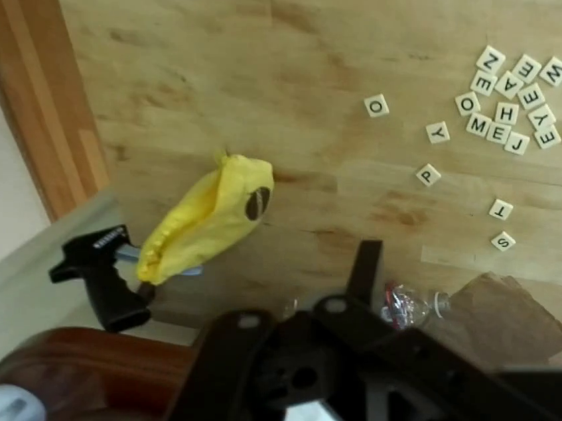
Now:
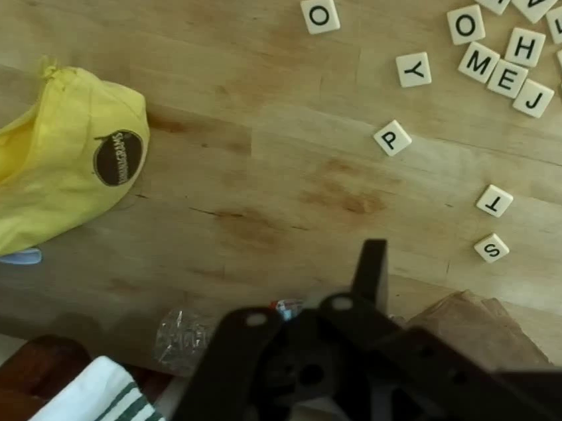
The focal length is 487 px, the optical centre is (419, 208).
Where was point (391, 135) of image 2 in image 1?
[427, 173]
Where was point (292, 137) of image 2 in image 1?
[363, 179]
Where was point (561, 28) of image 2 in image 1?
[528, 100]
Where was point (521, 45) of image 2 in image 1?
[504, 112]
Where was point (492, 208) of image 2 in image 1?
[499, 214]
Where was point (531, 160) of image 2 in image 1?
[522, 181]
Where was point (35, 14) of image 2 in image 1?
[203, 120]
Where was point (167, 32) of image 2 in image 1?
[282, 123]
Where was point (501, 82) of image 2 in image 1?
[495, 135]
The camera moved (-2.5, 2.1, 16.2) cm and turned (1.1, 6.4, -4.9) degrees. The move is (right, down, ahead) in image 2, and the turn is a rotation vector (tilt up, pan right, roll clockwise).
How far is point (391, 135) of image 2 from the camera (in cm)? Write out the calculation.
Match in image 1: (427, 173)
Lens distortion: small
With the camera's turn undone = (427, 173) rotated by (-1.1, -6.4, 4.9) degrees = (375, 181)
Parallax in y = 181 - 135 = 46 px
Pixels from centre = 181 - 208 = -27 px
Depth = (focal length · move down - pixels from centre · move ahead) / parallax = (487 · 2.1 - (-27) · 16.2) / 46 = (1022.7 - (-437.4)) / 46 = 1460.1 / 46 = 31.7 cm
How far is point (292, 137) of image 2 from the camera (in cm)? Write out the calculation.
Match in image 1: (363, 179)
Lens distortion: small
With the camera's turn undone = (363, 179) rotated by (-1.1, -6.4, 4.9) degrees = (309, 181)
Parallax in y = 181 - 137 = 44 px
Pixels from centre = 181 - 208 = -27 px
Depth = (focal length · move down - pixels from centre · move ahead) / parallax = (487 · 2.1 - (-27) · 16.2) / 44 = (1022.7 - (-437.4)) / 44 = 1460.1 / 44 = 33.2 cm
